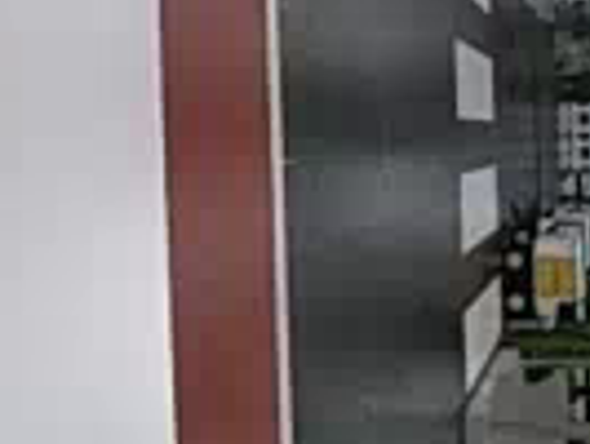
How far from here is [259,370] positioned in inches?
116.48

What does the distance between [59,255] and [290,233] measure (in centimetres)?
282.5

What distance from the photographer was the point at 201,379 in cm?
254.3

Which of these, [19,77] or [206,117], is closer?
[19,77]

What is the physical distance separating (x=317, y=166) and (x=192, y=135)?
3.679ft

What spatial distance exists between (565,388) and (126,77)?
32.076 feet

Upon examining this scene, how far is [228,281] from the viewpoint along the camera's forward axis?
8.944ft

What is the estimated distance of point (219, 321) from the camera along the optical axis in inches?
105.46

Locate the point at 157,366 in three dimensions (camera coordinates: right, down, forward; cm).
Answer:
(-7.4, 7.6, 52.2)

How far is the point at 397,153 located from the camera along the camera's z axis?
4.854 meters

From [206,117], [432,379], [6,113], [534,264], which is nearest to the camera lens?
[6,113]

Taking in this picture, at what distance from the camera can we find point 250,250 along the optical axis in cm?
290.7

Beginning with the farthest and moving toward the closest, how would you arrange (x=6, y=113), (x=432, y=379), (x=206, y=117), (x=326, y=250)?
(x=432, y=379) > (x=326, y=250) > (x=206, y=117) > (x=6, y=113)

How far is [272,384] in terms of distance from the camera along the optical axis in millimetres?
3073

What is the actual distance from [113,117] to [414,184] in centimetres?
481.9

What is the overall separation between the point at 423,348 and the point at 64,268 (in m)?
5.094

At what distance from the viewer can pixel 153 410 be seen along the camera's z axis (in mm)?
519

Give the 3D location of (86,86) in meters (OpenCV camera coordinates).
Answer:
(-0.101, -0.065, 0.457)

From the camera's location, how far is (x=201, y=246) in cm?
254.4

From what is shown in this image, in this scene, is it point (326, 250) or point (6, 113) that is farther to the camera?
point (326, 250)

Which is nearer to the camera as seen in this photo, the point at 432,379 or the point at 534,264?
the point at 432,379

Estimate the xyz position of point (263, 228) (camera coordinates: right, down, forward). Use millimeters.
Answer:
(-99, 16, 2993)

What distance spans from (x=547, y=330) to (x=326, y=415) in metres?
5.409
